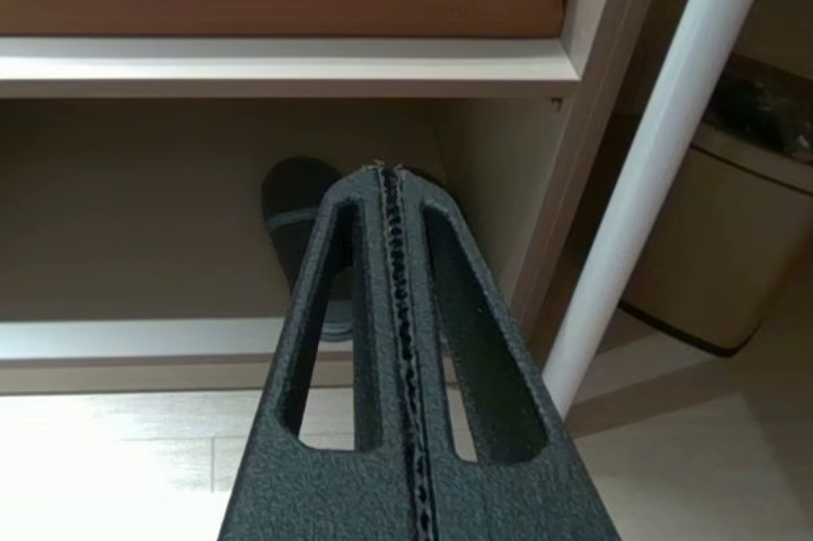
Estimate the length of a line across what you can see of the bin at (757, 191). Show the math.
Actual size ~ 32.8 cm
Opposite edges: (689, 343), (807, 80)
Size in the image = sqrt((807 - 689)**2 + (343 - 80)**2) = 288 px
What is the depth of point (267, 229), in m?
1.029
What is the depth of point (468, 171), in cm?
100.5
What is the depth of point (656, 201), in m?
0.660
